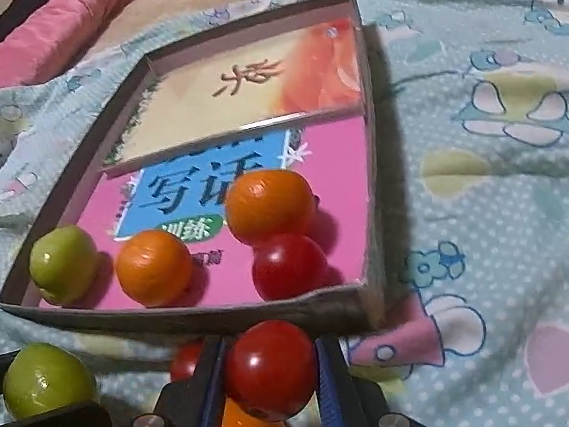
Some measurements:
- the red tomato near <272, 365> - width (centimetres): 3
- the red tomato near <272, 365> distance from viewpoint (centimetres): 10
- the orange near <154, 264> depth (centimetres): 18
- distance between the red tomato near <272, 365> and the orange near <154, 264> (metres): 0.10
